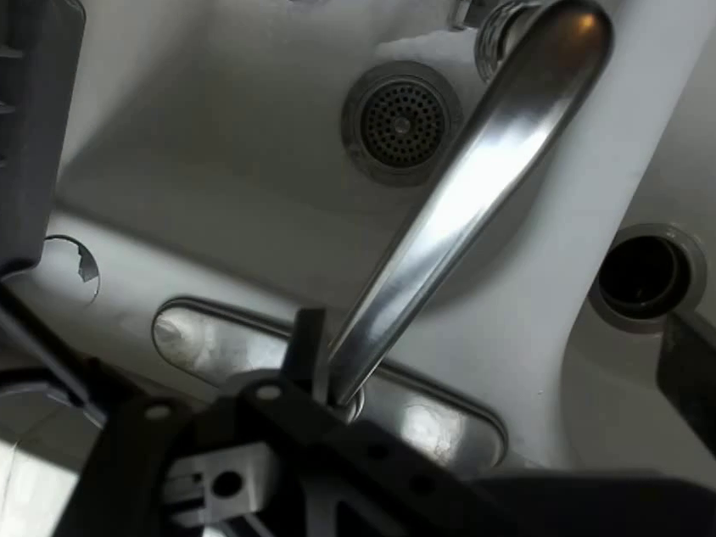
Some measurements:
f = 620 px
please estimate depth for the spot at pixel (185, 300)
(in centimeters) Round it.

43 cm.

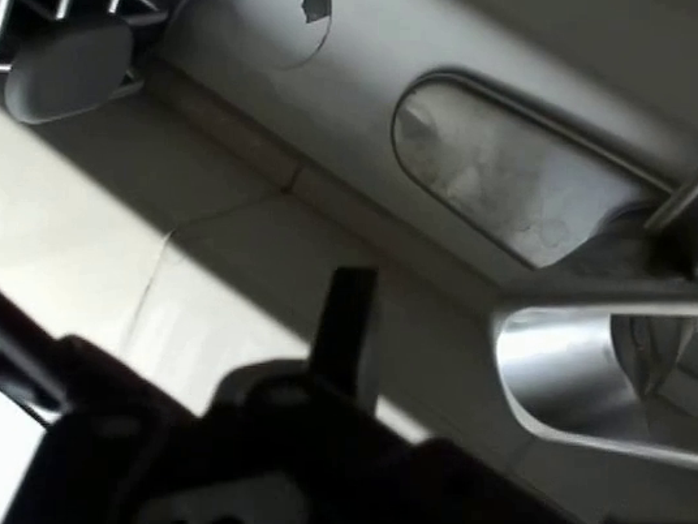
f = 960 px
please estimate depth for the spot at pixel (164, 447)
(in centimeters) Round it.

11 cm.

